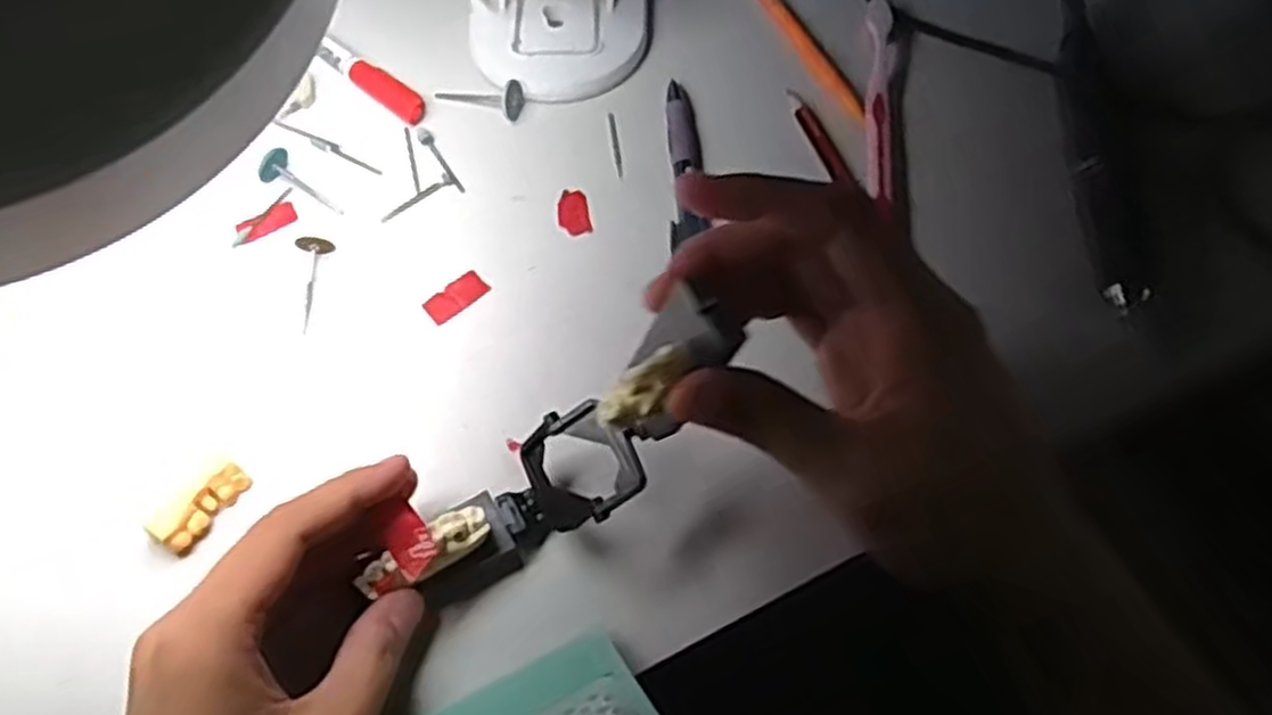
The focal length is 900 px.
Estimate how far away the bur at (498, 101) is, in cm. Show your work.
Edge pixels: (434, 93), (519, 119)
True span: about 4.6 cm
Span in the image = sqrt((519 - 434)^2 + (119 - 93)^2) = 89 px
Depth = focal length * true span / span in the image = 900 * 4.6 / 89 = 46.5 cm
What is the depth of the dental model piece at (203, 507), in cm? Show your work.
Edge pixels: (236, 462), (159, 545)
True span: about 4.4 cm
Span in the image = sqrt((236 - 159)^2 + (545 - 462)^2) = 113 px
Depth = focal length * true span / span in the image = 900 * 4.4 / 113 = 35.0 cm
